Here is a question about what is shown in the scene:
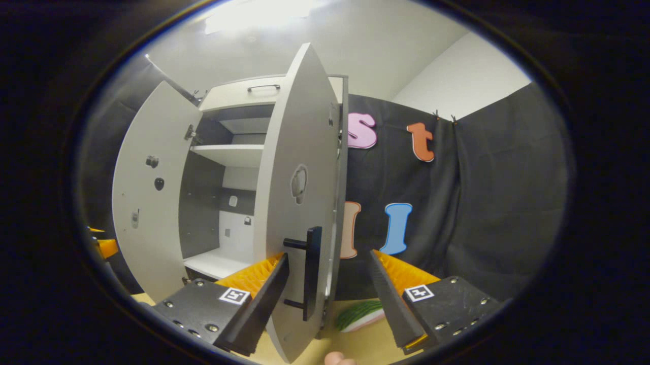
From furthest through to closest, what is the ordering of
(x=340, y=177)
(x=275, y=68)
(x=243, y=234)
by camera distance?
(x=275, y=68)
(x=243, y=234)
(x=340, y=177)

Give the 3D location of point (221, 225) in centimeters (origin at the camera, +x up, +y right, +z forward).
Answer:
(-20.7, -48.7, 63.1)

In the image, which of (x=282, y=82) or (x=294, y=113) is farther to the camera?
(x=282, y=82)

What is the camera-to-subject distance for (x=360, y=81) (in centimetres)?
150.2

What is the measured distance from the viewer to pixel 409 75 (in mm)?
1218

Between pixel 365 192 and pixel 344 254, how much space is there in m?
0.358

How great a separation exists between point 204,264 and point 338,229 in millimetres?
505

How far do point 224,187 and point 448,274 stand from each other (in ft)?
4.501

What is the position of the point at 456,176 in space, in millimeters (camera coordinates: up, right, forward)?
(63, 753, 722)

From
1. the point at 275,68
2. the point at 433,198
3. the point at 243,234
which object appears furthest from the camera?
the point at 275,68

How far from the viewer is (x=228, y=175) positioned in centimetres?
65.4

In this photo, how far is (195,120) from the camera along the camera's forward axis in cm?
35.7

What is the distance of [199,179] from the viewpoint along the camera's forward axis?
46.3 cm

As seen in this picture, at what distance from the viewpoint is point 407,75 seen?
1.220 metres

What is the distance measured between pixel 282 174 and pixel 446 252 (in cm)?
108.6

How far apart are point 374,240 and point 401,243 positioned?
163 millimetres

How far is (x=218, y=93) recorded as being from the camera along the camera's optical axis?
39.6 cm

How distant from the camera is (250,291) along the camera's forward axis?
77 millimetres

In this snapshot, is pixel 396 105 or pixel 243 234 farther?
pixel 396 105

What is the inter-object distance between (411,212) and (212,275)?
0.917 metres

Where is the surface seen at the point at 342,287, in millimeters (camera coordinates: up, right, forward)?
(-627, 88, 726)

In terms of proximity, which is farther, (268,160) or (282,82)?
(282,82)

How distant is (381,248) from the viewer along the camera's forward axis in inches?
29.33
